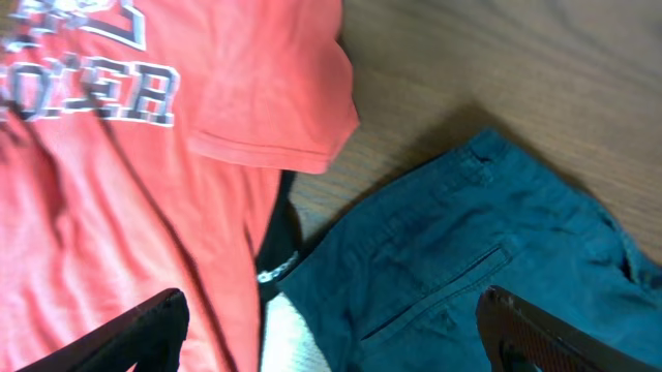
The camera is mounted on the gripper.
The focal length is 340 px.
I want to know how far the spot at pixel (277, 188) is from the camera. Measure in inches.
10.7 inches
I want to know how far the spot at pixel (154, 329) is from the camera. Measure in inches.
3.1 inches
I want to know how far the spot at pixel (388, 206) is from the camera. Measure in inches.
11.0 inches
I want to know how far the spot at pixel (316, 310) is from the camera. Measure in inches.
10.6 inches
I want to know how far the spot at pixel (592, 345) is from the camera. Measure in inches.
2.4 inches
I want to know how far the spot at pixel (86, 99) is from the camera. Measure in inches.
10.2 inches
